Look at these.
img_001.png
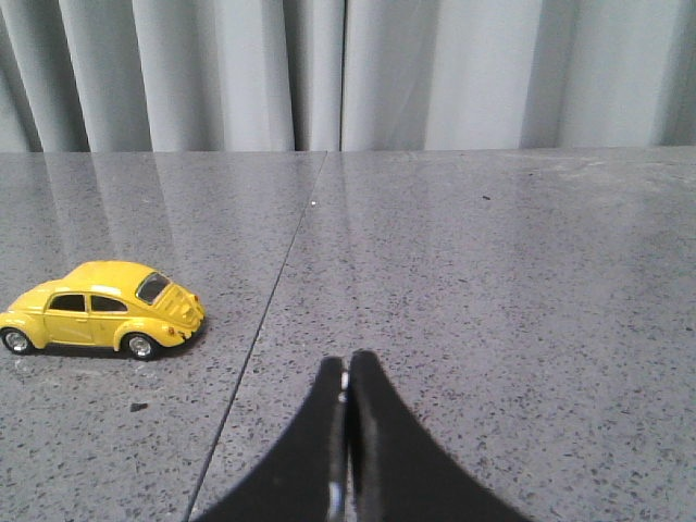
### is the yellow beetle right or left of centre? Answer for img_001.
left

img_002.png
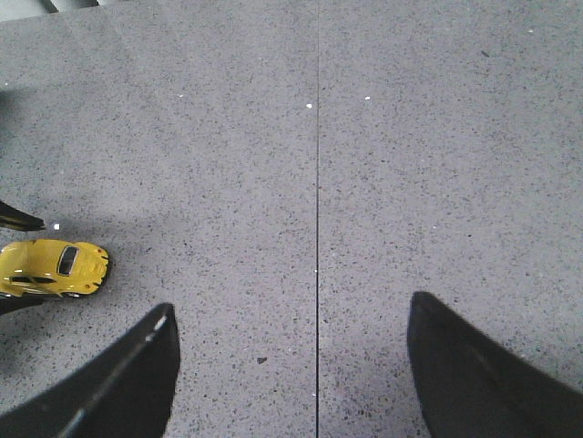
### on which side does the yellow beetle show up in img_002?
left

